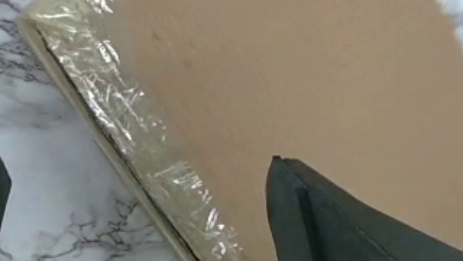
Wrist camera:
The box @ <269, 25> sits 26.2 cm from the camera.
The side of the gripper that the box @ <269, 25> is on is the right.
